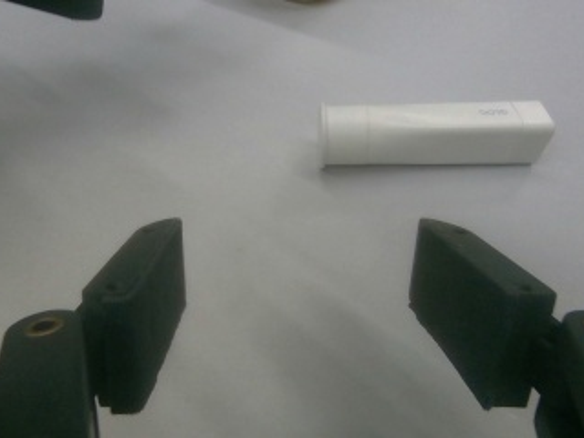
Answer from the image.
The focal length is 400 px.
Give the depth of the white tube relative to the camera. Report lengths in cm. Roughly is fine.
Answer: The camera is separated from the white tube by 15 cm.
gripper aperture needed for the white tube in cm? Roughly is fine.
Answer: The real-world width of the white tube is close to 2 cm.
In the real world, how long is the white tube in cm? Roughly is fine.
Answer: The length of the white tube is about 9 cm.
